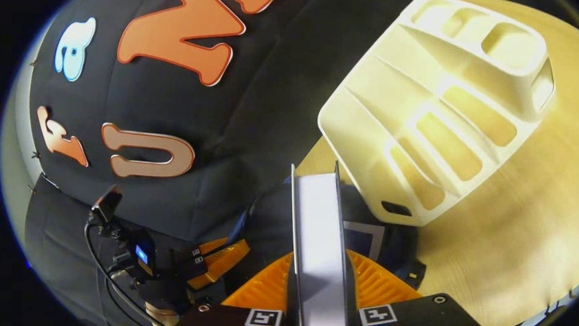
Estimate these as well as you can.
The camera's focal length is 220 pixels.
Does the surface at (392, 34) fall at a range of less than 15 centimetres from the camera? no
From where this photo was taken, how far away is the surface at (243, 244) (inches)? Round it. 11 inches
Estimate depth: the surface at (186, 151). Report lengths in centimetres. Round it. 57 centimetres
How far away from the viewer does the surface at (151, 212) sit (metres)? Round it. 0.66 metres
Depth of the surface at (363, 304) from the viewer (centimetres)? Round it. 7 centimetres
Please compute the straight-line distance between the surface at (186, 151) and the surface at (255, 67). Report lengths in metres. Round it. 0.33 metres
